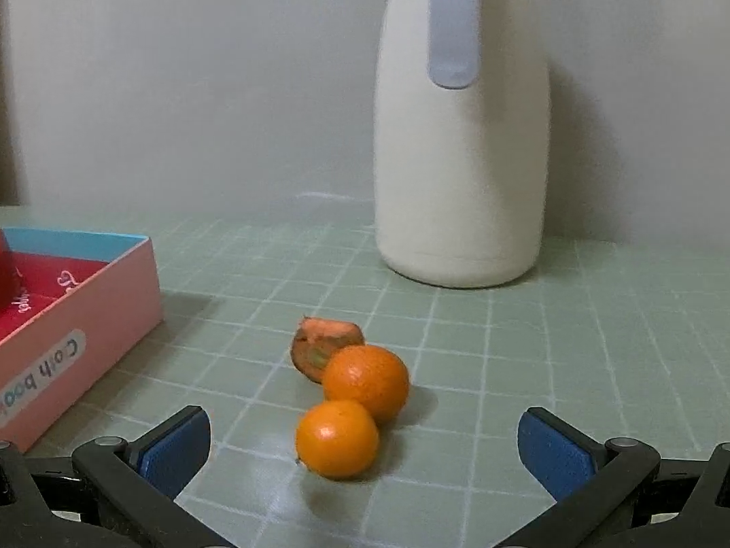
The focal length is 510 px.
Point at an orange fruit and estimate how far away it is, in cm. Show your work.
Location: (338, 432)
Edges: (295, 439), (378, 439)
Apparent size = 378 - 295 = 83 px
Real size: about 3.3 cm
Distance from the camera = focal length * real size / apparent size = 510 * 3.3 / 83 = 20.3 cm
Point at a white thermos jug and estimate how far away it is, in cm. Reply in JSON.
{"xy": [462, 64], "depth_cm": 24.3}
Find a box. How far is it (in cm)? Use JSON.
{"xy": [24, 294], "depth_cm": 34.6}
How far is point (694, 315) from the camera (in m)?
0.307
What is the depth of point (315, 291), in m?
0.356
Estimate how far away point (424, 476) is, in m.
0.200
